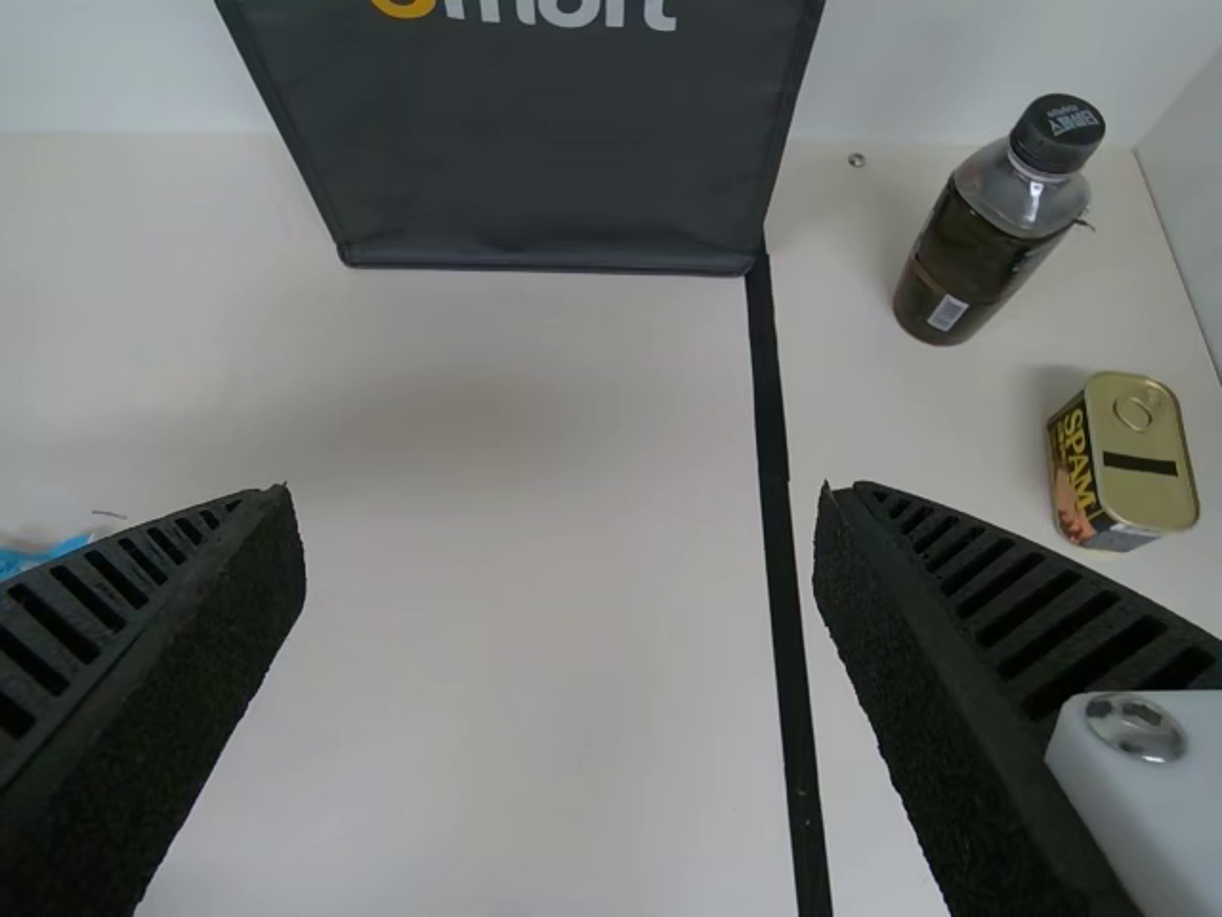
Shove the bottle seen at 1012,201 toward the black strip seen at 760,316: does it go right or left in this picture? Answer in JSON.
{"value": "left"}

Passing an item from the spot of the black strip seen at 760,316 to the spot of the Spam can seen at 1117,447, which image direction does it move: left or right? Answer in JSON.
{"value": "right"}

